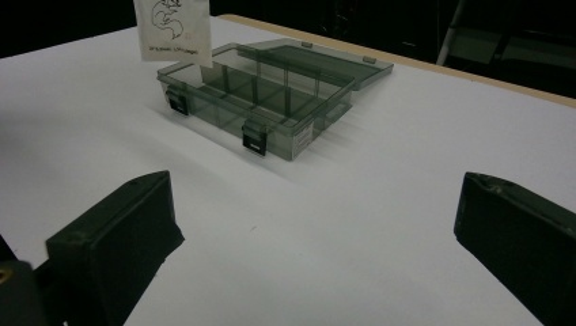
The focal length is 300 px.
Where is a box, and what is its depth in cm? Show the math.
Position in the image: (272, 95)
Endpoints: (163, 68), (344, 113)
Apparent span = √((344 - 163)² + (113 - 68)²) = 187 px
Physical span ≈ 22.0 cm
Depth = focal length × physical span / apparent span = 300 × 22.0 / 187 = 35.3 cm
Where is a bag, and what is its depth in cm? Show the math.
Position in the image: (171, 27)
Endpoints: (139, 35), (211, 35)
Apparent span = 211 - 139 = 72 px
Physical span ≈ 6.7 cm
Depth = focal length × physical span / apparent span = 300 × 6.7 / 72 = 27.9 cm
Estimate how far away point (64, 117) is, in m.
0.34
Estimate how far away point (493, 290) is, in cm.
19.2
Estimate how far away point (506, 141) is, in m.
0.32
